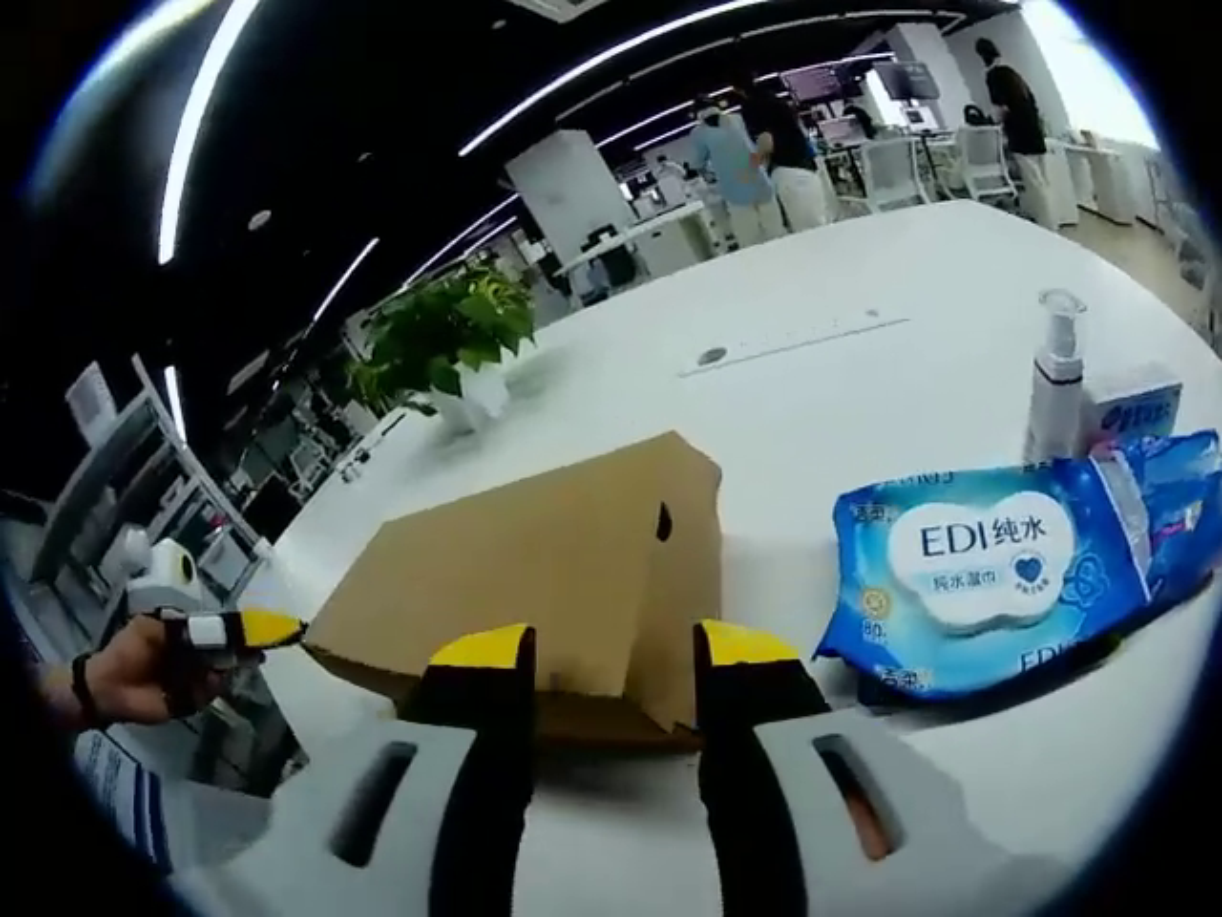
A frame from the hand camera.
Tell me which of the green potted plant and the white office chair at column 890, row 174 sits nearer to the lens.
The green potted plant.
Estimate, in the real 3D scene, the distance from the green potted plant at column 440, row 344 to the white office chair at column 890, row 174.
About 238.8 centimetres.
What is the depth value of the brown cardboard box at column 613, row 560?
About 15.0 centimetres.
